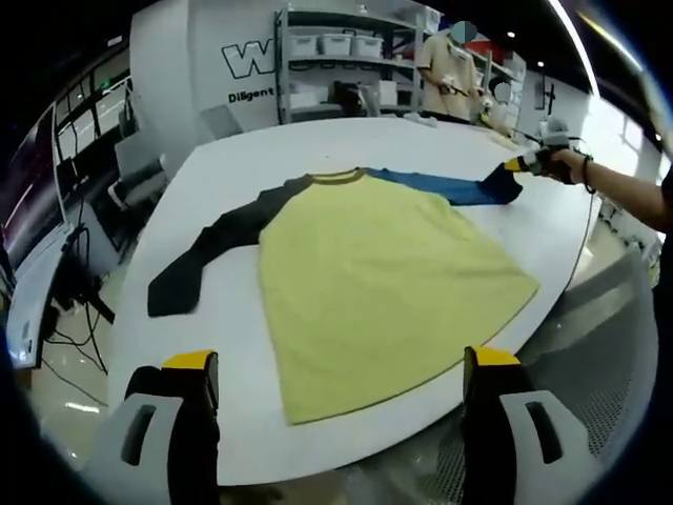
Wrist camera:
Does the shirt seen at (379, 280) lie beyond 200 mm of the camera? (Y/N)
Y
Work out how far the tabletop seen at (221, 174) is from the camera's viewpoint.
I'd estimate 529 mm.
Checking: how far is point (396, 396) from the tabletop seen at (221, 174)?
It's about 631 mm.
Is distance camera to point (174, 120) smaller than 700 mm? (Y/N)
N
At what distance from the camera does point (296, 217) appear?
I'd say 354 mm.
camera to point (329, 211) distance pls
365 mm from the camera.
